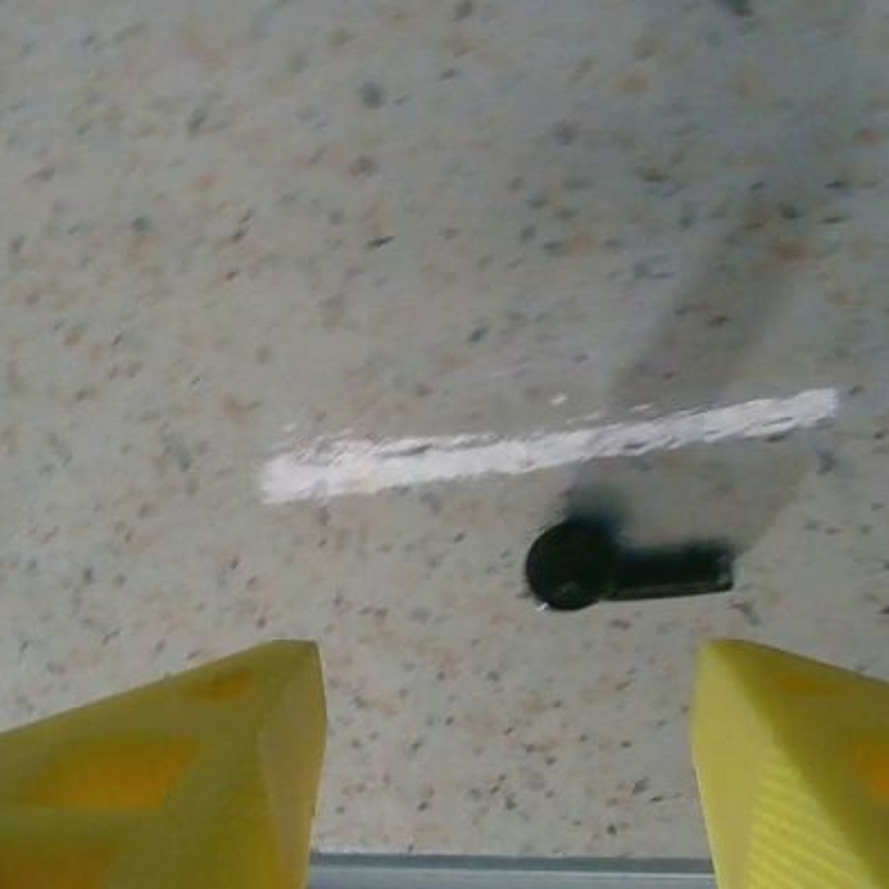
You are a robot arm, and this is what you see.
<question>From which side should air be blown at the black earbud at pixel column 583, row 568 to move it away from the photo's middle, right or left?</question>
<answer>left</answer>
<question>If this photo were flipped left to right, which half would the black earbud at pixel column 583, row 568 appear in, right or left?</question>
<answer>left</answer>
